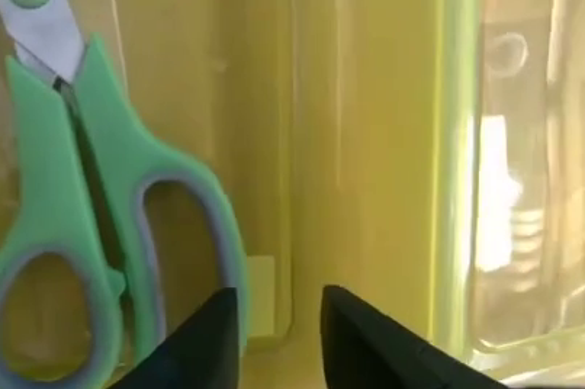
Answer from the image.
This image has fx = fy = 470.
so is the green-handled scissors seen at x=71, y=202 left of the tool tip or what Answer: Yes.
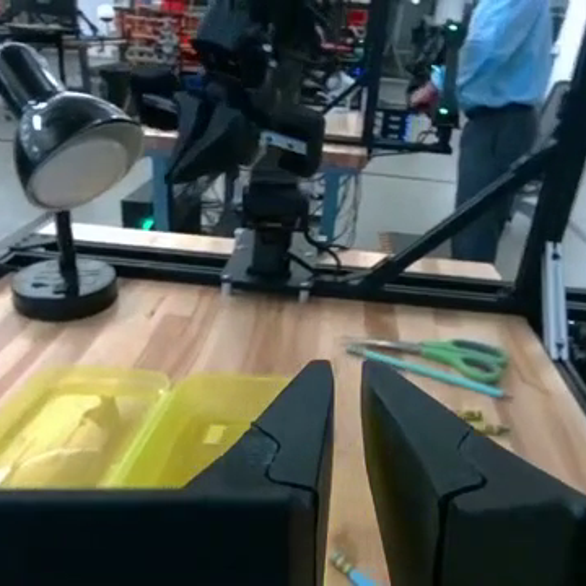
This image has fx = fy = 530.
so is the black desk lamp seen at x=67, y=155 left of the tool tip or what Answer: Yes.
